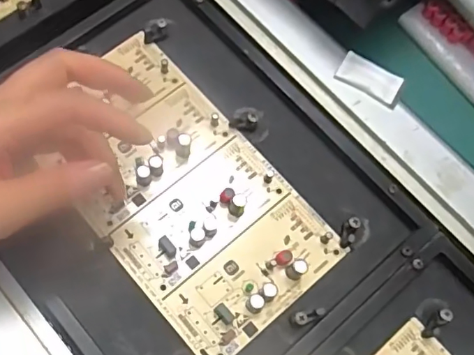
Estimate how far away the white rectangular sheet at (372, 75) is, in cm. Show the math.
Endpoints: (341, 63), (397, 93)
True size ≈ 4.7 cm
Apparent size = √((397 − 341)² + (93 − 63)²) = 64 px
Focal length ≈ 500 px
Depth = focal length × true size / apparent size = 500 × 4.7 / 64 = 36.7 cm
